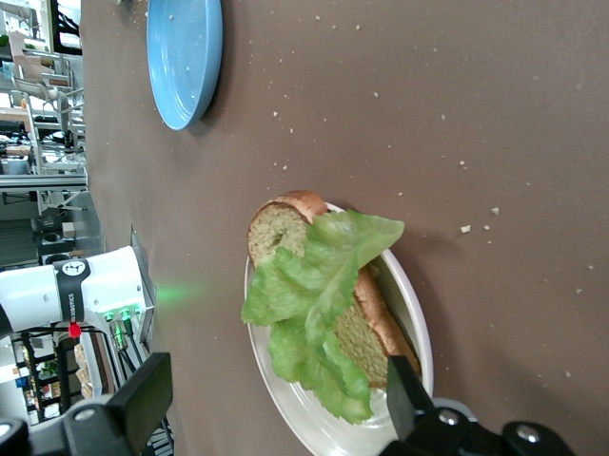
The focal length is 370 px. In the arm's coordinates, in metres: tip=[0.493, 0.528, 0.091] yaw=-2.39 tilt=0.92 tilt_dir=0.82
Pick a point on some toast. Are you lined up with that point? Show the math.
Toast: pixel (370, 318)
Spot straight below the gripper: (404, 314)
Offset right in the picture ≈ -0.013 m
Offset up in the picture ≈ -0.003 m
Picture right, in the arm's axes = (cos(yaw), sin(yaw)) = (cos(-2.39), sin(-2.39)) = (-0.731, -0.683)
Picture up, in the arm's axes = (-sin(yaw), cos(yaw)) = (0.683, -0.731)
Move = offset right × picture right + offset up × picture up = -0.013 × (-0.731, -0.683) + (-0.003) × (0.683, -0.731) = (0.007, 0.011) m
New position = tip + move = (0.493, 0.528) + (0.007, 0.011) = (0.500, 0.539) m
Length of the move = √(0.007² + 0.011²) = 0.013 m
Lined up (within 0.02 m)? 0.013 < 0.02, so yes
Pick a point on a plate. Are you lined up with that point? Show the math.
Plate: pixel (411, 301)
Spot straight below the gripper: (404, 314)
Offset right in the picture ≈ 0.013 m
Offset up in the picture ≈ 0.015 m
Picture right, in the arm's axes = (cos(yaw), sin(yaw)) = (cos(-2.39), sin(-2.39)) = (-0.731, -0.683)
Picture up, in the arm's axes = (-sin(yaw), cos(yaw)) = (0.683, -0.731)
Move = offset right × picture right + offset up × picture up = 0.013 × (-0.731, -0.683) + 0.015 × (0.683, -0.731) = (0.001, -0.020) m
New position = tip + move = (0.493, 0.528) + (0.001, -0.020) = (0.494, 0.508) m
Length of the move = √(0.001² + (-0.020)²) = 0.02002 m
Lined up (within 0.02 m)? 0.02002 ≥ 0.02, so no
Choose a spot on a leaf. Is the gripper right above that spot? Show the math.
Leaf: pixel (316, 301)
Spot straight below the gripper: (404, 314)
Offset right in the picture ≈ -0.041 m
Offset up in the picture ≈ 0.004 m
Picture right, in the arm's axes = (cos(yaw), sin(yaw)) = (cos(-2.39), sin(-2.39)) = (-0.731, -0.683)
Picture up, in the arm's axes = (-sin(yaw), cos(yaw)) = (0.683, -0.731)
Move = offset right × picture right + offset up × picture up = -0.041 × (-0.731, -0.683) + 0.004 × (0.683, -0.731) = (0.033, 0.025) m
New position = tip + move = (0.493, 0.528) + (0.033, 0.025) = (0.526, 0.553) m
Length of the move = √(0.033² + 0.025²) = 0.041 m
Lined up (within 0.02 m)? 0.041 ≥ 0.02, so no
